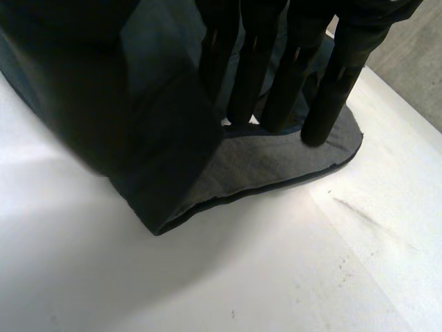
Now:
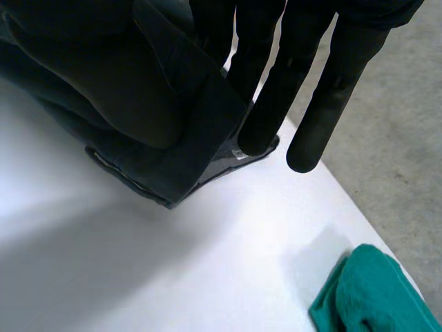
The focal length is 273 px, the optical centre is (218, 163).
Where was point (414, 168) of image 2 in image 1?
out of view
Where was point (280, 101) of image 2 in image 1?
moved
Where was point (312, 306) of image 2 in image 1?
out of view
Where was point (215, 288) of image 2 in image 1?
out of view
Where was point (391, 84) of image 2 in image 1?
out of view
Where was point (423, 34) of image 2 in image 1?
out of view
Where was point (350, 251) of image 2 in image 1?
out of view
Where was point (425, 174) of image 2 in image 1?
out of view
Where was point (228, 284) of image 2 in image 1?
out of view
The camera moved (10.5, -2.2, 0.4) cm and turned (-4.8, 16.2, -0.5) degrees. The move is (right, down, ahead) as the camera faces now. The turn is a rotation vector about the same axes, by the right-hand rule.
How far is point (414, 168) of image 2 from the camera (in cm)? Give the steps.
In image 1: out of view, so can't triangulate
Estimated depth ≈ 54.1 cm
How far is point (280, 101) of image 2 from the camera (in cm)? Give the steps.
In image 1: it moved, so can't triangulate
Estimated depth ≈ 13.1 cm
